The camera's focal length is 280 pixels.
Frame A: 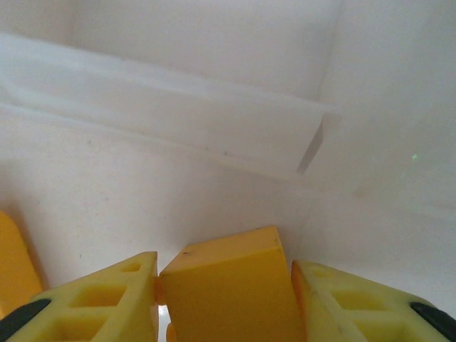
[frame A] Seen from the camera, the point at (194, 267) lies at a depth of 8 cm.
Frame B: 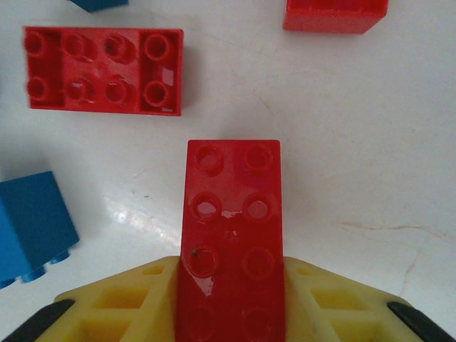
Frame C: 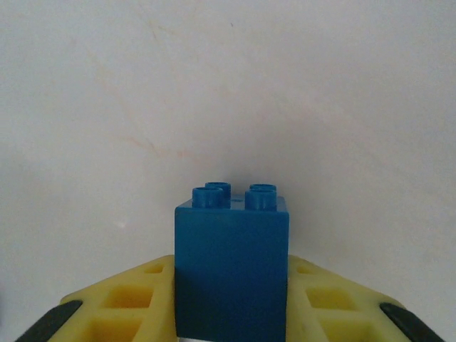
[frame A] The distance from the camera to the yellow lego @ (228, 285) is 8 cm.
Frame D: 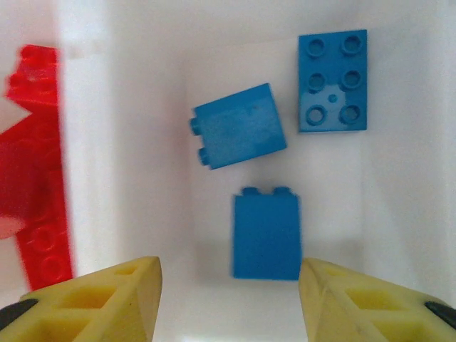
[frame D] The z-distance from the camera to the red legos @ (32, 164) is 13 cm.
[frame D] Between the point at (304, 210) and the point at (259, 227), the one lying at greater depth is the point at (304, 210).
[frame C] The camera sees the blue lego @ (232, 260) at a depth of 8 cm.
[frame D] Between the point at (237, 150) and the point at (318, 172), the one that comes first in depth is the point at (237, 150).
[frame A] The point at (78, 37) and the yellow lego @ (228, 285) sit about 11 cm from each other.
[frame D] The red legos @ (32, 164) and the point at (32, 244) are 4 cm apart.
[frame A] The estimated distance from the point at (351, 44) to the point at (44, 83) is 10 cm.
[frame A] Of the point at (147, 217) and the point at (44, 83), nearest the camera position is the point at (44, 83).
